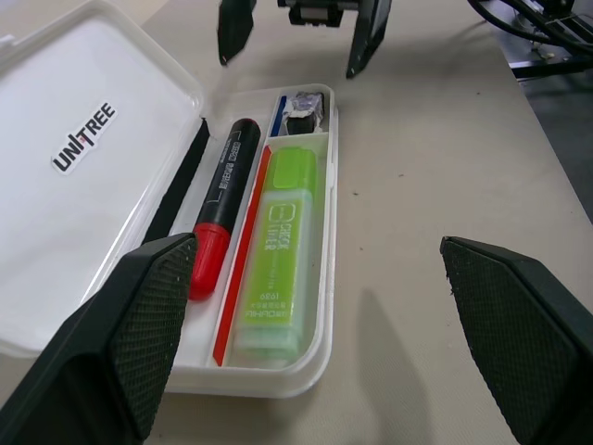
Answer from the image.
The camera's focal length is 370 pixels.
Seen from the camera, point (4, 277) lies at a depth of 0.13 m.
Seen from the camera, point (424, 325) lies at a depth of 0.13 m.
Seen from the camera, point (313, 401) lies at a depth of 0.12 m.
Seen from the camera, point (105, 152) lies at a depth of 0.18 m.
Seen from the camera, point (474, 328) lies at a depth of 0.09 m.
